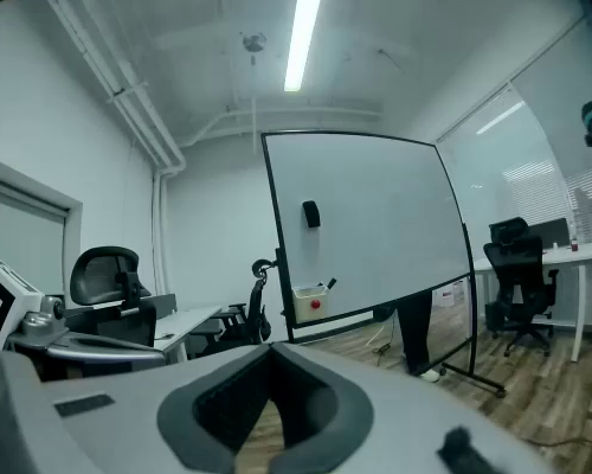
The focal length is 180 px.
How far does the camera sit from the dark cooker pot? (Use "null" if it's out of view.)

null

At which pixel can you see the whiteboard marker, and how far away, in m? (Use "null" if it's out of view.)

(329, 284), 0.609 metres

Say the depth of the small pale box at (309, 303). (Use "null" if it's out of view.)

0.586 metres.

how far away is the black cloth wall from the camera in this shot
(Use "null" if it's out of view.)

null

